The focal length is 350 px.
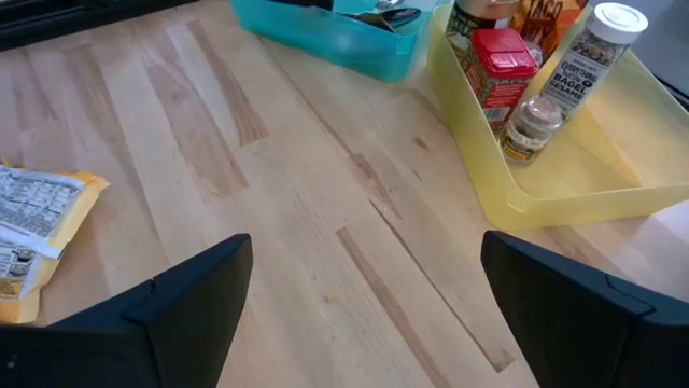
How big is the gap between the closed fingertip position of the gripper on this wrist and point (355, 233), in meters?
0.197

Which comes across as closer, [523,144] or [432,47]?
[523,144]

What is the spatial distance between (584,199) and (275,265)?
0.819 ft

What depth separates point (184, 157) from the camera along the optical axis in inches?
13.51

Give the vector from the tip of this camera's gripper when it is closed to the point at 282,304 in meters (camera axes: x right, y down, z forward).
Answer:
(-0.058, 0.068, 0.161)

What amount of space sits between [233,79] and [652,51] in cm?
54.9

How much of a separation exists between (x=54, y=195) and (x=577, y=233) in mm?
438

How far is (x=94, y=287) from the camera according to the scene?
0.273 m

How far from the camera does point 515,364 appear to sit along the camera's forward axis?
0.251 metres

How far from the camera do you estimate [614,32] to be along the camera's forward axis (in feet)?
0.977

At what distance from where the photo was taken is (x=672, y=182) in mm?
341

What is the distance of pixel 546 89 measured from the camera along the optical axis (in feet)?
1.203

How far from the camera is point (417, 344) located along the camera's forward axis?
25.8cm

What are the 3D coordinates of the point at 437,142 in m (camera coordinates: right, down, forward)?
(0.096, -0.051, 0.363)

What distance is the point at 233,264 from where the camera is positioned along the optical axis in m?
0.090

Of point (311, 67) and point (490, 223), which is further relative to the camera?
point (311, 67)

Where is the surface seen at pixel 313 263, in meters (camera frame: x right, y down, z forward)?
(-0.025, 0.058, 0.289)

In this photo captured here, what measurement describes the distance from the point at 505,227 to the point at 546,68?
230mm

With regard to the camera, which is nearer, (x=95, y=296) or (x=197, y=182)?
(x=95, y=296)

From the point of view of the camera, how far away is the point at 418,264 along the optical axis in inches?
11.46

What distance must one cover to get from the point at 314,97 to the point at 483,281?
0.255 meters

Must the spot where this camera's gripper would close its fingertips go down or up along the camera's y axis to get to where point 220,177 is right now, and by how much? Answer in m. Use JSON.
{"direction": "up", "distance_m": 0.033}

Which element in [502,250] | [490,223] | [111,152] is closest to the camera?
[502,250]

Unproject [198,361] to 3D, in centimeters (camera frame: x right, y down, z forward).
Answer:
(-3.2, 3.7, 7.6)

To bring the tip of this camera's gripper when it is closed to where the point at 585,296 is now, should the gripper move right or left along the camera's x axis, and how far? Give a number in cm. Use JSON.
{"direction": "right", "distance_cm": 4.0}

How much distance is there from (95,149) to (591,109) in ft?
1.742

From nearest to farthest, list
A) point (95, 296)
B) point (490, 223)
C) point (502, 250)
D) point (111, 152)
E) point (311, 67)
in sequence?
point (502, 250), point (95, 296), point (490, 223), point (111, 152), point (311, 67)
